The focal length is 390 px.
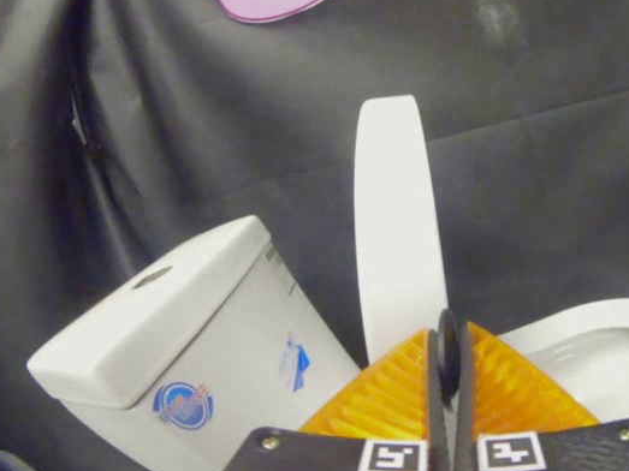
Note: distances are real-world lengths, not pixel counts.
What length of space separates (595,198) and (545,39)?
1.243ft

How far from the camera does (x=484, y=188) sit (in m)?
0.663

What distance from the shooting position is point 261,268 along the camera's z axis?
0.431 metres

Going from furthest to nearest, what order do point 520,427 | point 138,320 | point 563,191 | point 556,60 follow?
point 563,191 → point 556,60 → point 138,320 → point 520,427

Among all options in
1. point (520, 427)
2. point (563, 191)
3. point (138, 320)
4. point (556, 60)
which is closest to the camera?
point (520, 427)

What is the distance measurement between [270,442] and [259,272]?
347 mm

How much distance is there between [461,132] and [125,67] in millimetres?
668

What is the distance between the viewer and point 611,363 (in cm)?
40.2

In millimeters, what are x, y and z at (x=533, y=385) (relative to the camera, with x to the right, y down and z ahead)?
(57, 52, 93)

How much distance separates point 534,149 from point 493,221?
17.6 cm

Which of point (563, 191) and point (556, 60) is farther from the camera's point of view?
point (563, 191)

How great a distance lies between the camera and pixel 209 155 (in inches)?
29.14

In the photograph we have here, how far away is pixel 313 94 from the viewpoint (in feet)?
2.176

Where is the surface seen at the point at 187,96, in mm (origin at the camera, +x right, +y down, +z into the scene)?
(-266, -289, 702)

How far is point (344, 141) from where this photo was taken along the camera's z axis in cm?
68.3

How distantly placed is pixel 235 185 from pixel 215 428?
0.576 metres

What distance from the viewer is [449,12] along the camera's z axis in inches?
22.00

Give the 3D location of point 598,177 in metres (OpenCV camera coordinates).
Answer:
(0.537, -0.118, 0.605)

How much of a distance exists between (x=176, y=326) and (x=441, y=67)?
2.019ft

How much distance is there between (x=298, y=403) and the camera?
0.361 metres

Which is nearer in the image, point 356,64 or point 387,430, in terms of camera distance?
point 387,430

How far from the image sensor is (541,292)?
72.4 cm

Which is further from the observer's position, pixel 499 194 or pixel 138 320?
pixel 499 194
